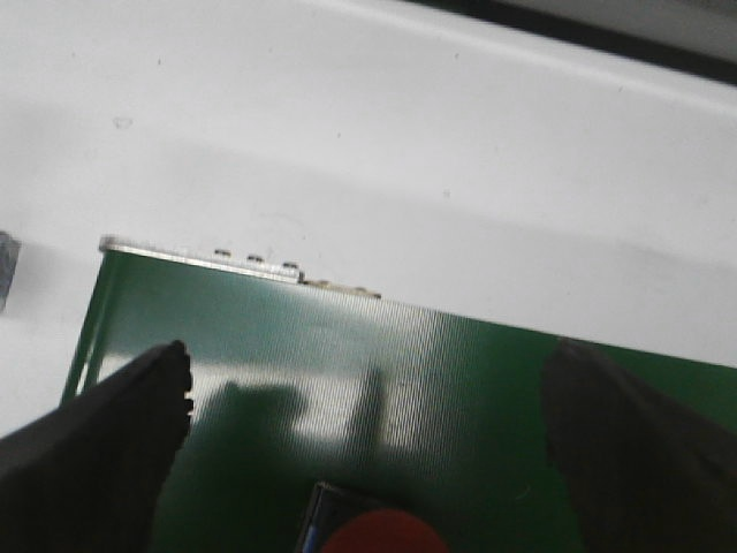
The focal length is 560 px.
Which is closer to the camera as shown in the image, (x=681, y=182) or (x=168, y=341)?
(x=168, y=341)

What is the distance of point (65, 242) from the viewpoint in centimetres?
28.1

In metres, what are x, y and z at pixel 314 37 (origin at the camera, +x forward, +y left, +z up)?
(0.335, 0.032, 0.126)

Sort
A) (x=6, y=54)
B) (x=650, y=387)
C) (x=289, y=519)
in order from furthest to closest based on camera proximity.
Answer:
(x=6, y=54), (x=289, y=519), (x=650, y=387)

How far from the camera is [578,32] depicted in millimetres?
363

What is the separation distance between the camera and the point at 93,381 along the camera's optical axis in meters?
0.207

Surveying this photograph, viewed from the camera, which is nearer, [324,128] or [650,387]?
[650,387]

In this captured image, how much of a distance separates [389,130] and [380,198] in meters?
0.043

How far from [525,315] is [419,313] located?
101 mm

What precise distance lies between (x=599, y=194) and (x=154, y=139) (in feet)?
0.838

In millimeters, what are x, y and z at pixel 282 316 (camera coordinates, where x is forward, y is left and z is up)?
(224, 35, -26)

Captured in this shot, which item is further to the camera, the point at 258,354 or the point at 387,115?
the point at 387,115

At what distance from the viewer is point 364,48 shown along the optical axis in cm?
33.9

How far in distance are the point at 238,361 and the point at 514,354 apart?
0.112 m

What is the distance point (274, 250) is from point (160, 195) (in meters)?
0.065

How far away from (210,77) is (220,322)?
0.528 ft

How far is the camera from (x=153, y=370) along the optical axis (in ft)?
0.344

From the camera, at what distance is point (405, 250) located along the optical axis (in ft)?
1.014

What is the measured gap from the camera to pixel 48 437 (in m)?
0.078

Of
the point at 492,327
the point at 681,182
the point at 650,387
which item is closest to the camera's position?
the point at 650,387

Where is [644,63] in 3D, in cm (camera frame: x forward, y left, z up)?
(37.0, -17.9, 12.2)

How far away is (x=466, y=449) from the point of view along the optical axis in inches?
8.77

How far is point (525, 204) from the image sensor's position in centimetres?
32.9
